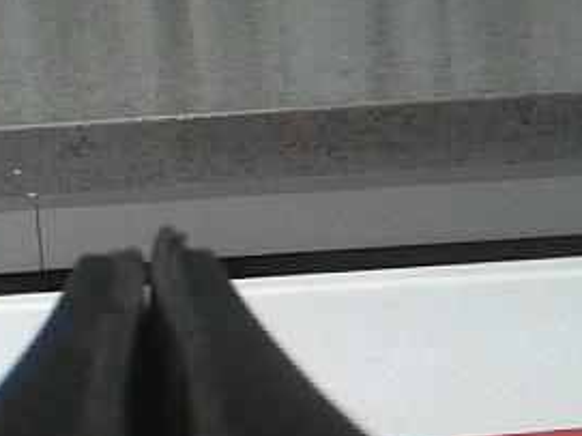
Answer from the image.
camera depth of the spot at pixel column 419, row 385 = 49.8cm
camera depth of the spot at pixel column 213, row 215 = 57.9cm
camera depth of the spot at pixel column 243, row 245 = 59.2cm
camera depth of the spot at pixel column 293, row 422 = 8.1cm
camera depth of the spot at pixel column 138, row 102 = 55.9cm
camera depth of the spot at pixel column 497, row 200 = 59.9cm
